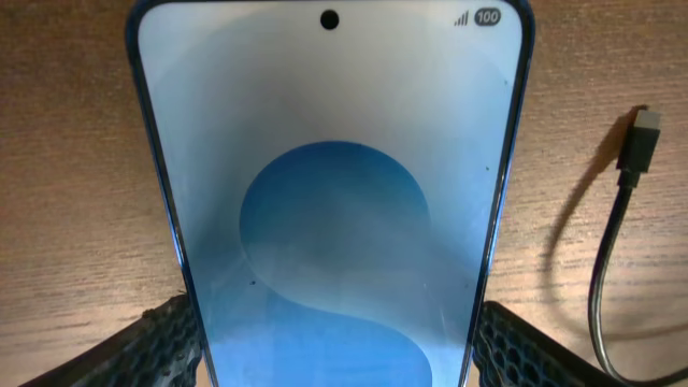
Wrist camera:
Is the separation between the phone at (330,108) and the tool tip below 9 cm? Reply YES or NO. YES
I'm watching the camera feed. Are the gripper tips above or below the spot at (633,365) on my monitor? above
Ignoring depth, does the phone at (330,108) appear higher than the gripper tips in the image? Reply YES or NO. YES
